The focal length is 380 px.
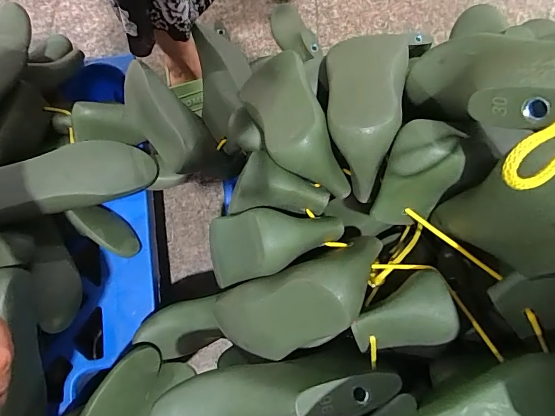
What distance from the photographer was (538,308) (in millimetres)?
278

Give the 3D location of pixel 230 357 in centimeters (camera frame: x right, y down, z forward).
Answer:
(-5.6, 17.3, 45.4)

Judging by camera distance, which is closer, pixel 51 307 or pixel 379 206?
pixel 379 206

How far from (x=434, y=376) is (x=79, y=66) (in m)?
0.659

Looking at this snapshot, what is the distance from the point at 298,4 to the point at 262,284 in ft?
2.254

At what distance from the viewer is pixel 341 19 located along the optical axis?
0.789 metres

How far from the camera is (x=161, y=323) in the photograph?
508mm

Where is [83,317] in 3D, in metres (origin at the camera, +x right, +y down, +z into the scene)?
(-0.285, 0.158, 0.556)

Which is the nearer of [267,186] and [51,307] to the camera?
[267,186]

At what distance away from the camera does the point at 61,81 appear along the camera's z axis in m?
0.582

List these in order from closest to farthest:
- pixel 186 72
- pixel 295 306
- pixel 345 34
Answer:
pixel 295 306
pixel 186 72
pixel 345 34

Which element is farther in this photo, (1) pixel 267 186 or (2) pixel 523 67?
(1) pixel 267 186

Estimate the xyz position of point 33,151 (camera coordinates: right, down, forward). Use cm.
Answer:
(-35.0, -8.1, 52.4)

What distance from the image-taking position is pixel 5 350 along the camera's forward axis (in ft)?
0.980

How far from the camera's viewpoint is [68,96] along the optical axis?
600 millimetres

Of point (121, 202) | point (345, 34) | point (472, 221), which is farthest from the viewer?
point (345, 34)

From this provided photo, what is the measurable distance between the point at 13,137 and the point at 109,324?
29.1cm

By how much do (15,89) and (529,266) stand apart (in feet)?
1.925

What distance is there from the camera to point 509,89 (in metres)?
0.236

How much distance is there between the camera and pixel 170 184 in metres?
0.564

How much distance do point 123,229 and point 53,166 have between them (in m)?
0.147

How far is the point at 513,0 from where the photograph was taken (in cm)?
78.5

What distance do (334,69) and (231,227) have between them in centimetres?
18.4
